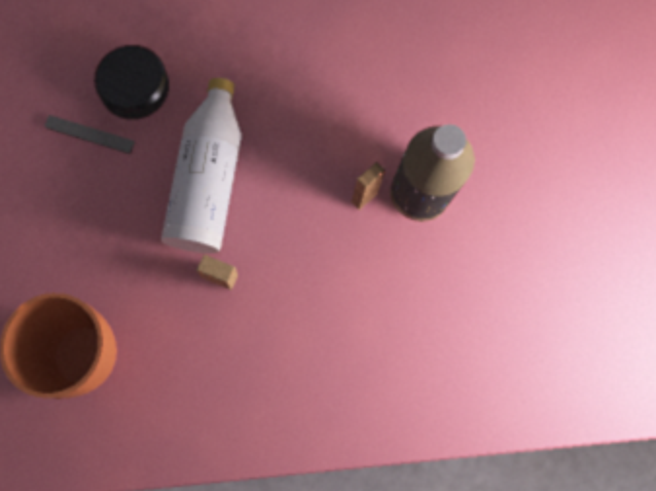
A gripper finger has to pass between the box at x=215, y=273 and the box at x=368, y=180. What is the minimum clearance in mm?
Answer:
153
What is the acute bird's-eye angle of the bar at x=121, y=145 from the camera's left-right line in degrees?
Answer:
17
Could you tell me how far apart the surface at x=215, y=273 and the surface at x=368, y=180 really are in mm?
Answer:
189
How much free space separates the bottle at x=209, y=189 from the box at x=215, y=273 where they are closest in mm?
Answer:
10
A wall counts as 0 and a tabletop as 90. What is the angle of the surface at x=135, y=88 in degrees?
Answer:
90
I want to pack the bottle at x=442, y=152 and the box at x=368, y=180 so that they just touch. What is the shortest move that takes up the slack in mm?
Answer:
15
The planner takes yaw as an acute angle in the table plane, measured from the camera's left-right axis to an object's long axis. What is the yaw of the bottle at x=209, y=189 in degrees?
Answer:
82
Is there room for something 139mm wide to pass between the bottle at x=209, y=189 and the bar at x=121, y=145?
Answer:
no
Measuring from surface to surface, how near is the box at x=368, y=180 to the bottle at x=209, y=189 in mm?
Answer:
135
